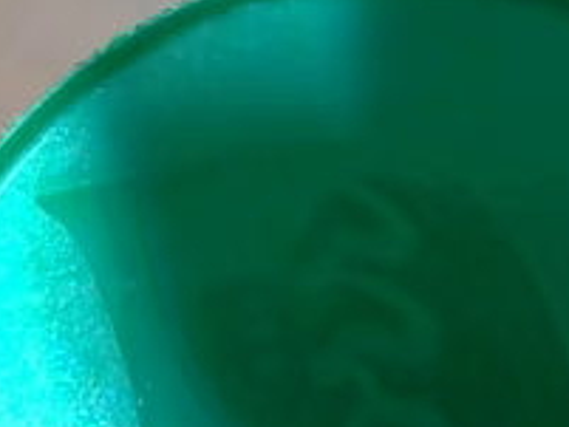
- what depth is the round green lid near <431, 318> at
(in metres) Reply in plain English.
- Somewhere near 0.06 metres.
- From where the camera is, is the point at <125, 97> the more distant one compared to the point at <35, 89>?
- no
- Guess how far the point at <225, 340> is from the lens. (in metres) Reply in plain English.
- About 0.06 metres from the camera.
